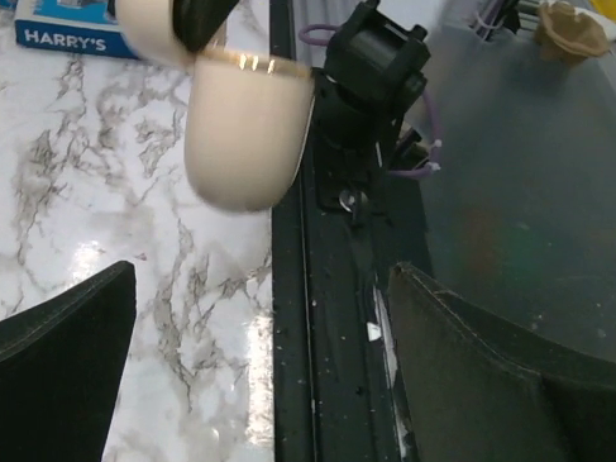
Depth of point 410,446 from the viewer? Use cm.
I'd estimate 37.7 centimetres.
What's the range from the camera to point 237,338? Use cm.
Point 237,338 sits about 38.5 centimetres away.
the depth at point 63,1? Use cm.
About 47.9 centimetres from the camera.
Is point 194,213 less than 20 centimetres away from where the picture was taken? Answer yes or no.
No.
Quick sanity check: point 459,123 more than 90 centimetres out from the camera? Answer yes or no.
No.
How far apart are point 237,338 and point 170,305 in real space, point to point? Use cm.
About 5.8 centimetres.
